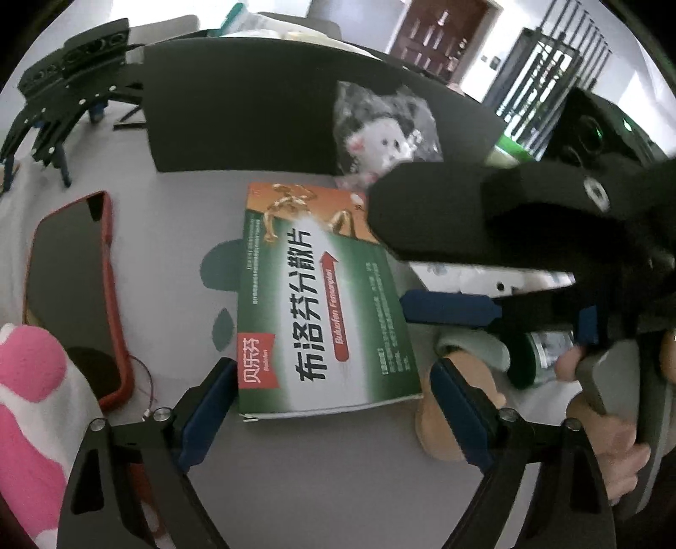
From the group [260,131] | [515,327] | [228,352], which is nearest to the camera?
[515,327]

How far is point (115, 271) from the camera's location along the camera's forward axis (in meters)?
0.14

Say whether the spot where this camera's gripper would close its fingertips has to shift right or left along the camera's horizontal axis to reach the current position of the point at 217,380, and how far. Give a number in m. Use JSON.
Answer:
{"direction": "left", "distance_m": 0.052}

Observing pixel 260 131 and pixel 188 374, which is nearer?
pixel 188 374

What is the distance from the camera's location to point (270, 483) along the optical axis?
4.27 inches

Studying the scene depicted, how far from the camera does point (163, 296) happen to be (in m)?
0.14

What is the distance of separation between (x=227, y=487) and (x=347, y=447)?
7.4cm

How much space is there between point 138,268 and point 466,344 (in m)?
0.24

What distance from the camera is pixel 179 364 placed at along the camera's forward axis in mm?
126

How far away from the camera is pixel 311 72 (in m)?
0.15

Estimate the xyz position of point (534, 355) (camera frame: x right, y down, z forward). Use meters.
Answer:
(0.160, 0.055, 0.159)

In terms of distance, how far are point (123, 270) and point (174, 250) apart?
0.04 metres

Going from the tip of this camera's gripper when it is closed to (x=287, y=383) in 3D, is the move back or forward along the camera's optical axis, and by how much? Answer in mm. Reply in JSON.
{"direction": "back", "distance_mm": 24}

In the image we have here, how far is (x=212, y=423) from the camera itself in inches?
3.48

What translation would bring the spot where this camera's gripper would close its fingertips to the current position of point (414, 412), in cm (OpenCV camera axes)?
(5.3, 4.8, 2.2)

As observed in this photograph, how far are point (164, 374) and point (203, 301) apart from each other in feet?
0.17

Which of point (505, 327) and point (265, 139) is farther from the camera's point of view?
point (265, 139)

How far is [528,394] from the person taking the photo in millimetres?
182

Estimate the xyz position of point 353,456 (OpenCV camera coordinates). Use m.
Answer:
(0.010, 0.100, 0.130)

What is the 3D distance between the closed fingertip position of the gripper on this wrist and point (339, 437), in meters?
0.05

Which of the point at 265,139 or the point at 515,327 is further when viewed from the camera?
the point at 265,139

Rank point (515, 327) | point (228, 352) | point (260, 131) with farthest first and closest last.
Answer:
point (260, 131) → point (228, 352) → point (515, 327)

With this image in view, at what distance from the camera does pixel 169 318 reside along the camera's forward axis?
13.6cm

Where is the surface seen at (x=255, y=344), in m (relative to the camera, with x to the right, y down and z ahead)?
(-0.036, 0.026, 0.111)

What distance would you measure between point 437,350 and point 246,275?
0.465ft

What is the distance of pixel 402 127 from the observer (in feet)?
0.59

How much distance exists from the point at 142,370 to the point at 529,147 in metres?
2.81
